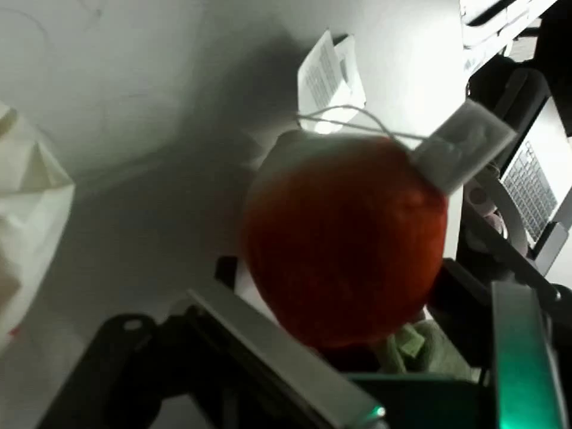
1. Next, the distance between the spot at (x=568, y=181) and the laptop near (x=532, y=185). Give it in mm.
183 mm.
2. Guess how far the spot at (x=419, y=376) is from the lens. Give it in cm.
9.8 cm.
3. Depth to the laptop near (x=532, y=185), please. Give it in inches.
36.8 in.
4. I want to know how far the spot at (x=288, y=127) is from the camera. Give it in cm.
19.0 cm.
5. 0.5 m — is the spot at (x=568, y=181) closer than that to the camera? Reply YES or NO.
NO.
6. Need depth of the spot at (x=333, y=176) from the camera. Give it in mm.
135 mm.
